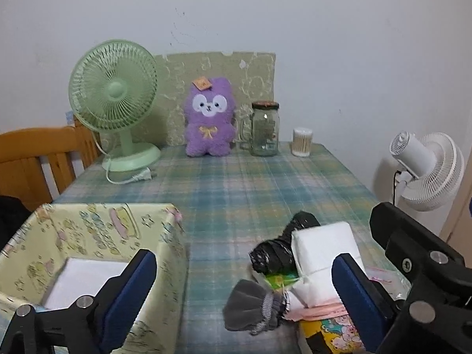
Q: If I tell a helper to swap the green fan located at (114,78) with the dark grey drawstring pouch located at (254,309), in which direction would they carry the green fan located at (114,78) across the image, left or right?
A: Right.
Q: Sliding the purple plush toy located at (210,131) away from the green fan located at (114,78)? Push it left or right, as the camera sees it?
A: Right.
Q: A scanner reads this picture one horizontal line at a time, beginning with the bottom line. Which of the green fan located at (114,78) or the dark grey drawstring pouch located at (254,309) does it reach first?
A: The dark grey drawstring pouch.
Q: Suppose the dark grey drawstring pouch located at (254,309) and the green fan located at (114,78) were shifted, keeping their distances from the camera, so it looked straight through both. Which would be at the back, the green fan located at (114,78) or the dark grey drawstring pouch located at (254,309)?
A: The green fan.
Q: Would the dark grey drawstring pouch located at (254,309) need a longer hook than the green fan located at (114,78) to pull it in to the camera?
A: No.
Q: If both were equally far from the lens, would the dark grey drawstring pouch located at (254,309) block more of the view behind it than the purple plush toy located at (210,131)?
A: No.
